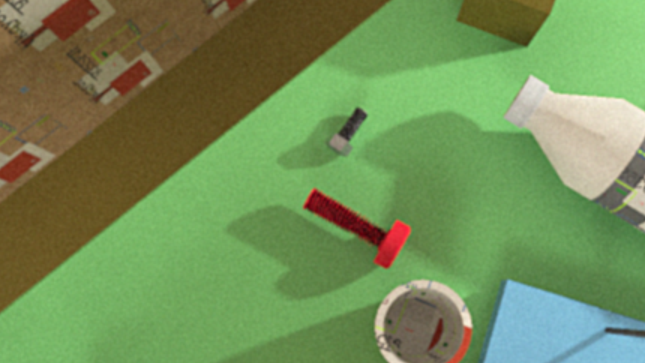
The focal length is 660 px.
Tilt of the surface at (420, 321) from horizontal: 0°
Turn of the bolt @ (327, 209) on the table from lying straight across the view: 30°
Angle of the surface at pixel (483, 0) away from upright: 0°
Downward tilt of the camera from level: 79°
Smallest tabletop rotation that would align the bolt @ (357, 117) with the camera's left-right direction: 55°
